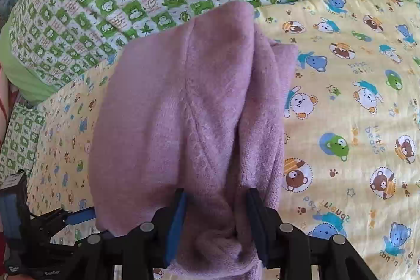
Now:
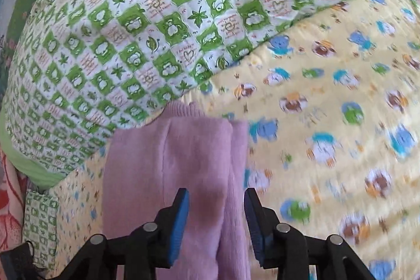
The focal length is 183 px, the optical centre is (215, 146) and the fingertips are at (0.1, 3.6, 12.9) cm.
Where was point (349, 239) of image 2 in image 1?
[377, 190]
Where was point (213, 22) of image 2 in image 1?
out of view
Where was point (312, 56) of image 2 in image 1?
[362, 25]
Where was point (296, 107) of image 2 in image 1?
[345, 54]
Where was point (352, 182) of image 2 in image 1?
[387, 136]
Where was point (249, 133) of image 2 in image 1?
[297, 59]
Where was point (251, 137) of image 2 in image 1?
[299, 63]
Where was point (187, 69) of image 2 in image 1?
out of view
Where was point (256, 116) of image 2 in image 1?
[304, 49]
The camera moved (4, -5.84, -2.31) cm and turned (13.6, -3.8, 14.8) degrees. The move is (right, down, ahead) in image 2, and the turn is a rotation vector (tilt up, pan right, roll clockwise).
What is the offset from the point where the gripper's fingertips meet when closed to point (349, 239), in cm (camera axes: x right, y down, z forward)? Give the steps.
Match in image 1: (377, 190)
Lens distortion: too large to triangulate
Depth ≈ 11.5 cm
Right of the camera ≈ 12.0 cm
Down from the camera ≈ 8.3 cm
From the fingertips = (right, down, depth) - fingertips = (12.0, 8.3, 11.5) - (0.1, 3.6, 12.9) = (11.9, 4.7, -1.4) cm
Between the fingers? no
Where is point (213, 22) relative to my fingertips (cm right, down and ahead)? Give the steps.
Match in image 1: out of view, so can't triangulate
Depth ≈ 21.6 cm
Right of the camera ≈ -0.3 cm
Down from the camera ≈ -17.5 cm
From the fingertips = (right, down, depth) - fingertips = (-0.3, -17.5, 21.6) - (0.1, 3.6, 12.9) = (-0.4, -21.1, 8.7) cm
Between the fingers? no
